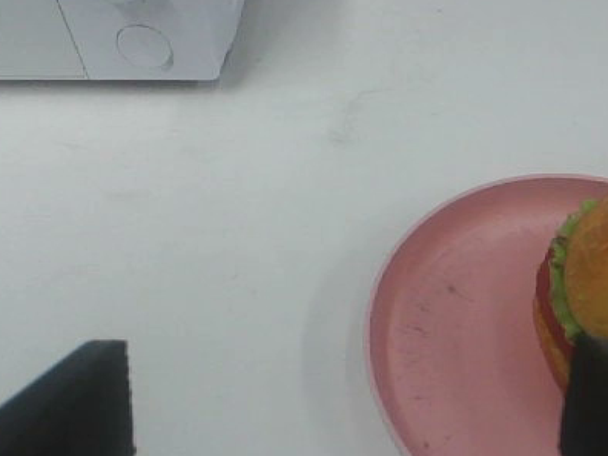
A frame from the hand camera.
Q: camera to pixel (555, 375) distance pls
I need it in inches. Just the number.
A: 14.5
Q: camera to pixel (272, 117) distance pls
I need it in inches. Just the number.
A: 20.6
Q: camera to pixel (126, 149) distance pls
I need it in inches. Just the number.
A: 20.3
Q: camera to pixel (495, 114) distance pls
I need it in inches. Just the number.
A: 19.8
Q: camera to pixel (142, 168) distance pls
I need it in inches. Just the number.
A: 19.8
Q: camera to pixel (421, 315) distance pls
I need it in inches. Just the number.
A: 16.0
